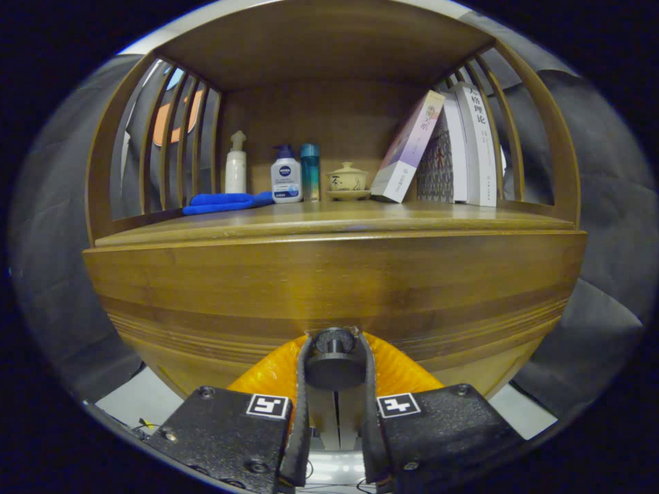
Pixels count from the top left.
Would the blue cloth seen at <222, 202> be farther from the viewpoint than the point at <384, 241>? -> Yes
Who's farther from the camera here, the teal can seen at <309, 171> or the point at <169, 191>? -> the teal can seen at <309, 171>
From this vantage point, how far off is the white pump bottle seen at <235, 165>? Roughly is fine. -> 40 cm.
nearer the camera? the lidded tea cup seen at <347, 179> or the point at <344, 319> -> the point at <344, 319>
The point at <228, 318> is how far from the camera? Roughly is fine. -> About 13 cm.
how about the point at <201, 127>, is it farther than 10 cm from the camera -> Yes
